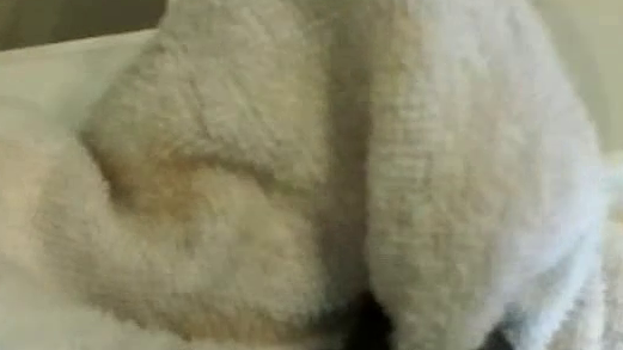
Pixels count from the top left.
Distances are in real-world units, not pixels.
Going straight from point (x=425, y=219) to point (x=228, y=23) covers five centimetres.
distance from point (x=330, y=0) to point (x=165, y=243) is roughly five centimetres
Going straight from point (x=19, y=154) to point (x=176, y=179) covers three centimetres.
The depth of point (x=19, y=154) is seventeen centimetres.
In this image, the depth of point (x=246, y=232) is roughly sixteen centimetres.
